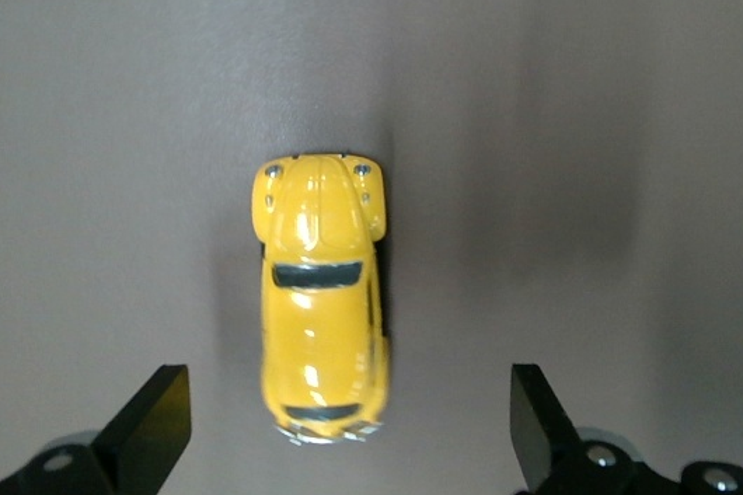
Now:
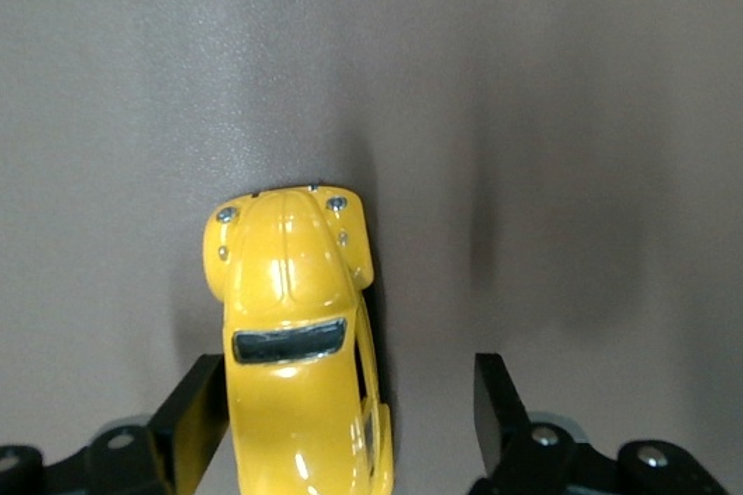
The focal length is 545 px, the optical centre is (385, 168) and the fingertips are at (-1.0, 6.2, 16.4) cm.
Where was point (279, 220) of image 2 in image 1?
[316, 180]
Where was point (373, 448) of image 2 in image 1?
[375, 366]
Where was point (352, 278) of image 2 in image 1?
[369, 230]
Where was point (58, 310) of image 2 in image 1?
[127, 235]
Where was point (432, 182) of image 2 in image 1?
[441, 160]
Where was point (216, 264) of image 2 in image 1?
[262, 209]
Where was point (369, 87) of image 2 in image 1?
[397, 77]
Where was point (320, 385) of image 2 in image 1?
[337, 310]
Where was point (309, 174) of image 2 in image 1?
[340, 144]
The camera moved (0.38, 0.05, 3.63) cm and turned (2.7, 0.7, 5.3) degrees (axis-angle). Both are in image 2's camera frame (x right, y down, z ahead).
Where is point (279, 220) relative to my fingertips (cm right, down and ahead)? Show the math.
Same point in image 1: (316, 180)
Lens distortion: small
Corrected for the turn = (316, 180) rotated by (-2.7, -0.7, -5.3) degrees = (312, 212)
Shift in x = 312 - 279 = 33 px
Pixels from centre = 312 - 385 = -73 px
Depth = (focal length * move right - pixels from centre * move ahead) / shift = (545 * 0.38 - (-73) * 3.63) / 33 = (207.1 - (-264.99)) / 33 = 472.09 / 33 = 14.3 cm
Right of the camera = (x - centre x) * depth / focal length = (279 - 385) * 14.3 / 545 = -2.8 cm
Down from the camera = (y - centre y) * depth / focal length = (220 - 168) * 14.3 / 545 = 1.4 cm
Offset = (right, down, depth) - fingertips = (-2.8, 1.4, 14.3) - (-1.0, 6.2, 16.4) = (-1.8, -4.8, -2.1) cm
Would the fingertips close on that exact spot? no
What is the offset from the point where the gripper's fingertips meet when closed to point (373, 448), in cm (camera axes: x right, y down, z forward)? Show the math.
Same point in image 1: (375, 366)
Lens distortion: small
Corrected for the turn = (375, 366) rotated by (-2.7, -0.7, -5.3) degrees = (388, 396)
Shift in y = 396 - 448 = -52 px
Pixels from centre = 396 - 168 = 228 px
Depth = (focal length * move down - pixels from centre * move ahead) / shift = (545 * 0.05 - 228 * 3.63) / (-52) = (27.25 - 827.64) / (-52) = -800.39 / (-52) = 15.4 cm
Right of the camera = (x - centre x) * depth / focal length = (373 - 385) * 15.4 / 545 = -0.3 cm
Down from the camera = (y - centre y) * depth / focal length = (448 - 168) * 15.4 / 545 = 7.9 cm
Offset = (right, down, depth) - fingertips = (-0.3, 7.9, 15.4) - (-1.0, 6.2, 16.4) = (0.7, 1.7, -1.0) cm
Would the fingertips close on that exact spot? maybe
